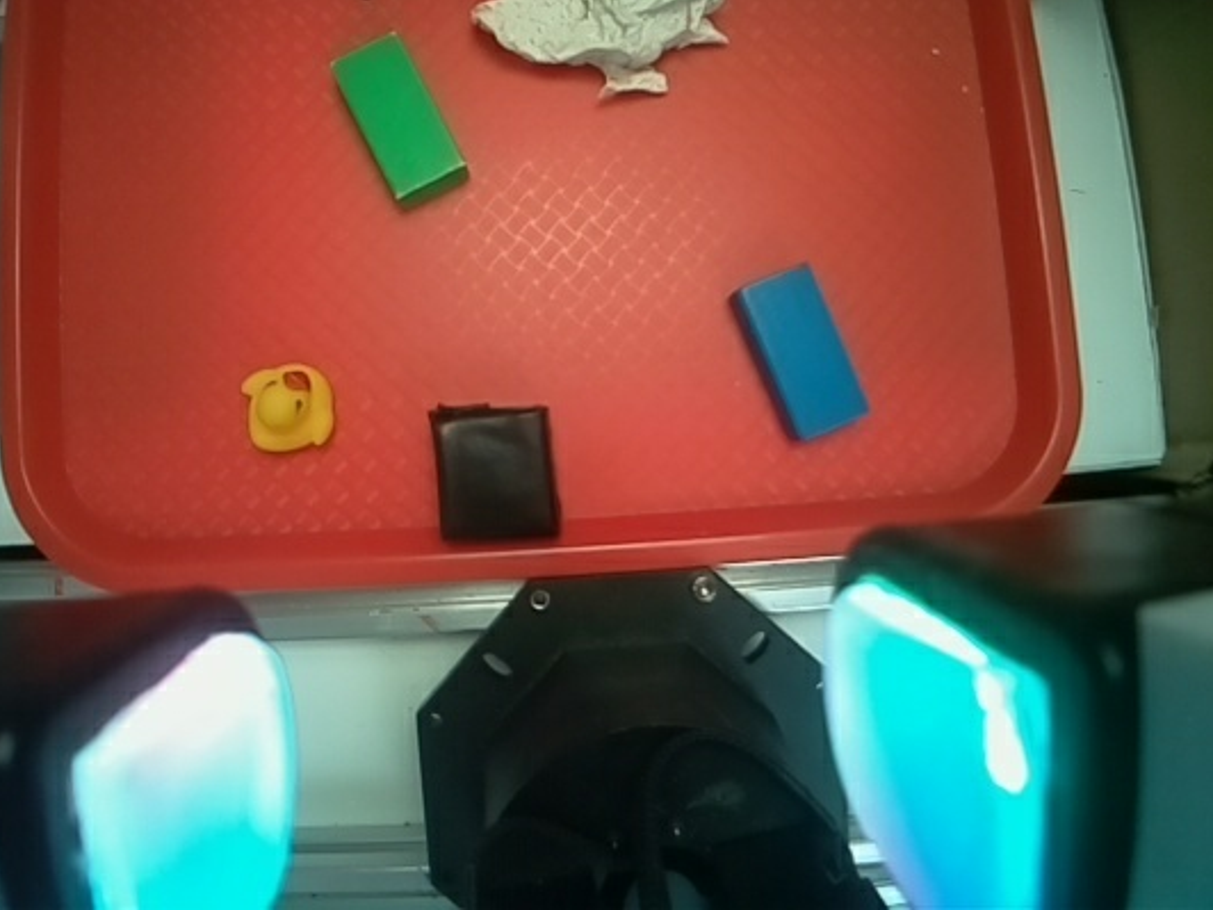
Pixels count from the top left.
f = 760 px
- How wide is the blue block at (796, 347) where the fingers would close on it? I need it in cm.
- Roughly 3.6 centimeters.
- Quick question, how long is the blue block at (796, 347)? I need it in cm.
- Roughly 6.5 centimeters.
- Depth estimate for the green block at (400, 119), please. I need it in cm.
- Roughly 29.4 centimeters.
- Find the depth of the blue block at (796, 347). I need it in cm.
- Roughly 29.1 centimeters.
